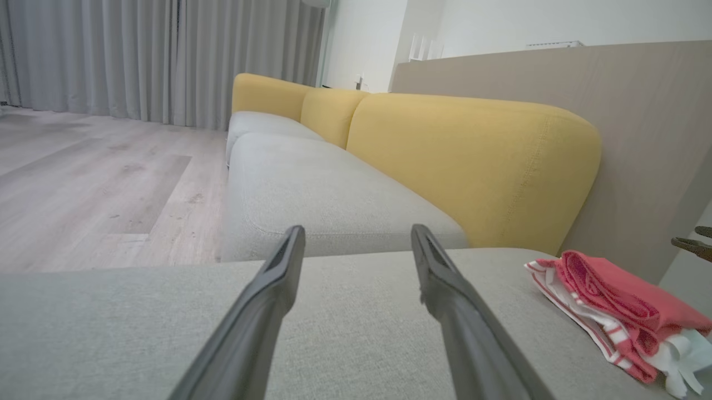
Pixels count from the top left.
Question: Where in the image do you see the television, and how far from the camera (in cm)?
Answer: No television in view, so I can't say.

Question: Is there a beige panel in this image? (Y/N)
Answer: Y

